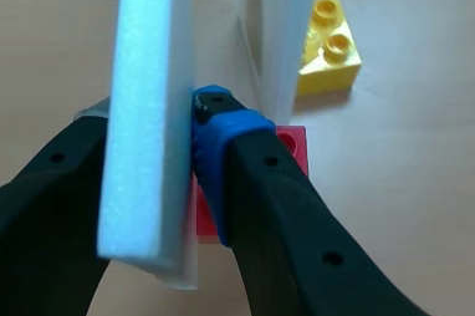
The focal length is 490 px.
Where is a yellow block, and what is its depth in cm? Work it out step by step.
Position in the image: (330, 61)
Edges: (325, 91), (341, 6)
Apparent span = sqrt((341 - 325)^2 + (91 - 6)^2) = 86 px
Physical span ≈ 3.5 cm
Depth = focal length * physical span / apparent span = 490 * 3.5 / 86 = 19.9 cm
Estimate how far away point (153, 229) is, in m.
0.07
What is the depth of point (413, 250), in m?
0.18
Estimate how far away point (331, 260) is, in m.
0.07
